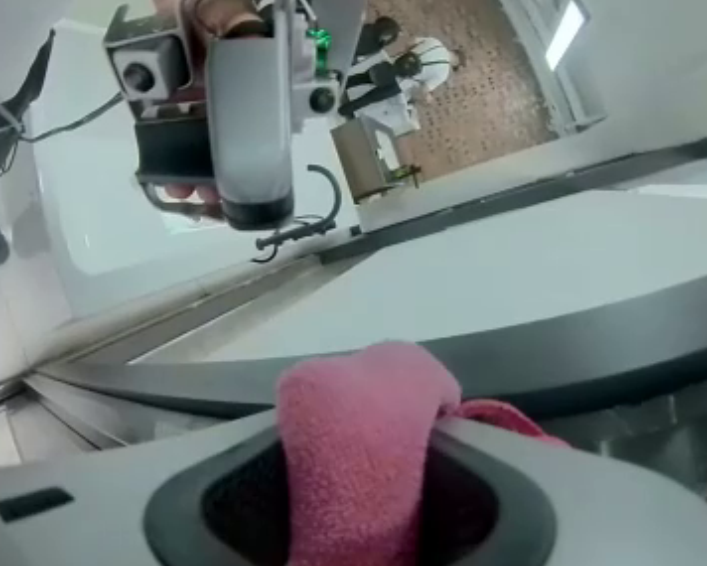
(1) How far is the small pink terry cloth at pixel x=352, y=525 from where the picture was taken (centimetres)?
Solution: approx. 7.7 cm
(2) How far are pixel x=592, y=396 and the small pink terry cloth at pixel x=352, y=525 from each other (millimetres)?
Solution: approx. 93 mm
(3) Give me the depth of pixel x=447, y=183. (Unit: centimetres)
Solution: approx. 236.8 cm
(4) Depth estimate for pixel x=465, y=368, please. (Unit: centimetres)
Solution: approx. 12.7 cm
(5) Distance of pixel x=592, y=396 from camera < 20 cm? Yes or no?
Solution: yes
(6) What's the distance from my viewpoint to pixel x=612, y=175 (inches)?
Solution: approx. 46.8 in
